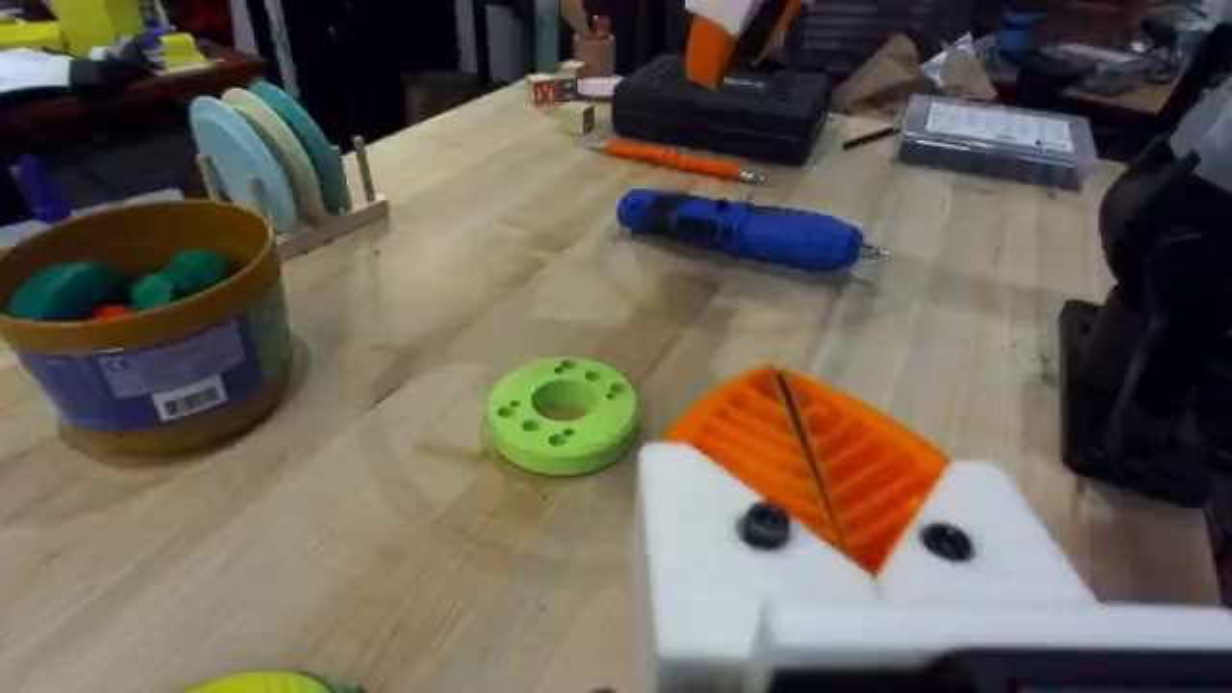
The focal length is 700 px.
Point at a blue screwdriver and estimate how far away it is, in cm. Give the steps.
Pixel: (742, 228)
Endpoints: (617, 214), (863, 249)
Size in pixels = sqrt((863 - 617)**2 + (249 - 214)**2) = 248 px
Physical size ~ 20.9 cm
Depth = focal length * physical size / size in pixels = 700 * 20.9 / 248 = 59.0 cm
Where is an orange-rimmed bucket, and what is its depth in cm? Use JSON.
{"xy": [147, 328], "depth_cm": 33.9}
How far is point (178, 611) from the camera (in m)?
0.319
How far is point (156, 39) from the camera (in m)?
1.437
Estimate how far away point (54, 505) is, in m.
0.368
